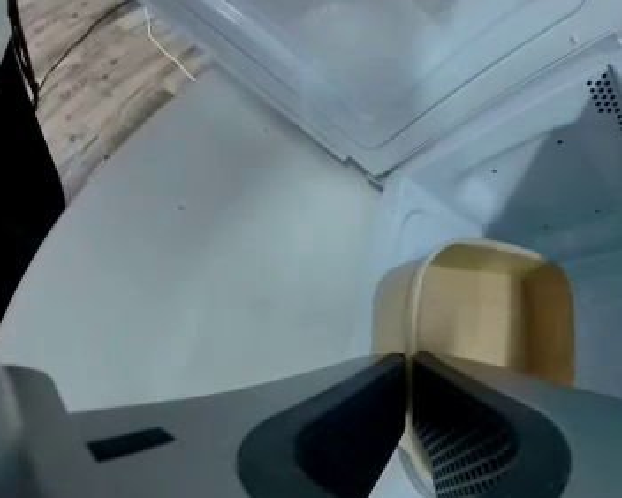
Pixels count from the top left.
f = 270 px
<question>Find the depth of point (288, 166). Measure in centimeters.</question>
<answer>Looks like 22.3 centimeters.</answer>
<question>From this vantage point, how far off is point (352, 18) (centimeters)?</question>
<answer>About 13.7 centimeters from the camera.</answer>
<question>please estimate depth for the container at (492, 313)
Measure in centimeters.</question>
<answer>Around 13.1 centimeters.</answer>
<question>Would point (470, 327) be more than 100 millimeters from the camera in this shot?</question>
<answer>yes</answer>
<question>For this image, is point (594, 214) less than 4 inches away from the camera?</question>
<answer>no</answer>
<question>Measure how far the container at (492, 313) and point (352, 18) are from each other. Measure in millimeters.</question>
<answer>Roughly 210 millimeters in a straight line.</answer>
